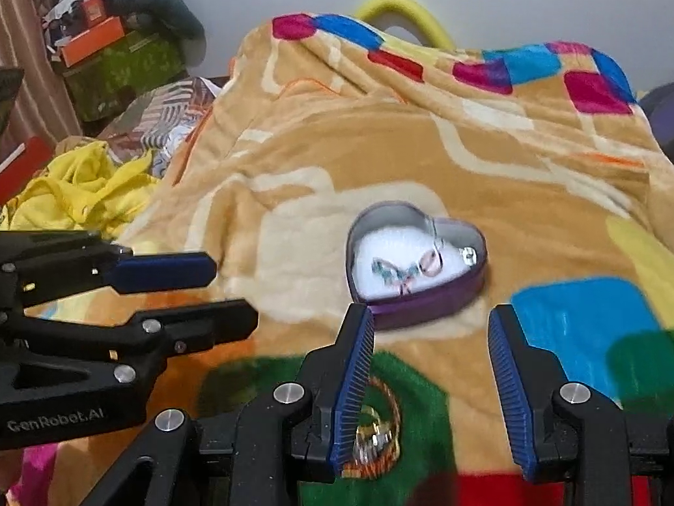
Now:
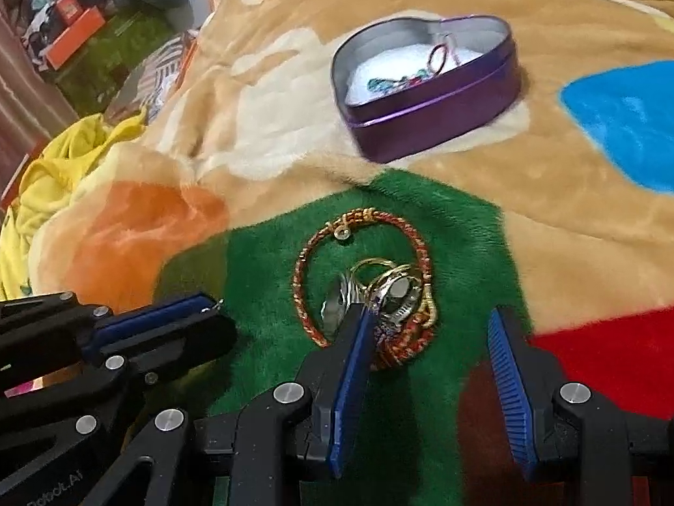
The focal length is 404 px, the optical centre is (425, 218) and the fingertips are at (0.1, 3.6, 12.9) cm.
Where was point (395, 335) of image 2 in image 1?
[373, 459]
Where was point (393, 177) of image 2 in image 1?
[384, 357]
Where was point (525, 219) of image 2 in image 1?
[463, 404]
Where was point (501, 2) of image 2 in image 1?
[488, 190]
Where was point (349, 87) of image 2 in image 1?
[356, 258]
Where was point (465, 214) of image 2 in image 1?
[427, 393]
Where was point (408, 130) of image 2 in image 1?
[397, 317]
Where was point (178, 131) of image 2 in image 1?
[204, 240]
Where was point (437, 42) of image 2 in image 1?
[430, 243]
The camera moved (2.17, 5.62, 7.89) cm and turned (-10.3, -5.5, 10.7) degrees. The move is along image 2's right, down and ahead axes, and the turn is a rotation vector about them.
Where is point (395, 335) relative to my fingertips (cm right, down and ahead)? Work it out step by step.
Match in image 1: (373, 459)
Lens distortion: significant, but it mostly cancels in the depth
With the camera's turn undone = (373, 459) rotated by (10.3, 5.5, -10.7) degrees = (450, 370)
Disparity in x = 450 - 395 = 55 px
Pixels from centre = 450 - 425 = 25 px
Depth = (focal length * move right - pixels from centre * move ahead) / disparity = (404 * 2.17 - 25 * 7.89) / 55 = (876.68 - 197.25) / 55 = 679.43 / 55 = 12.4 cm
Right of the camera = (x - centre x) * depth / focal length = (395 - 425) * 12.4 / 404 = -0.9 cm
Down from the camera = (y - centre y) * depth / focal length = (335 - 218) * 12.4 / 404 = 3.6 cm
From the fingertips = (right, down, depth) - fingertips = (-0.9, 3.6, 12.4) - (0.1, 3.6, 12.9) = (-1.0, 0.0, -0.5) cm
Between the fingers? yes
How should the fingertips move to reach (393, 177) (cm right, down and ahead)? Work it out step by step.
Match in image 1: (384, 357)
Lens distortion: too large to triangulate
Depth by eye ~ 15.8 cm
Right of the camera = (x - centre x) * depth / focal length = (393 - 425) * 15.8 / 404 = -1.3 cm
Down from the camera = (y - centre y) * depth / focal length = (177 - 218) * 15.8 / 404 = -1.6 cm
From the fingertips = (right, down, depth) - fingertips = (-1.3, -1.6, 15.8) - (0.1, 3.6, 12.9) = (-1.4, -5.2, 2.9) cm
Between the fingers? no
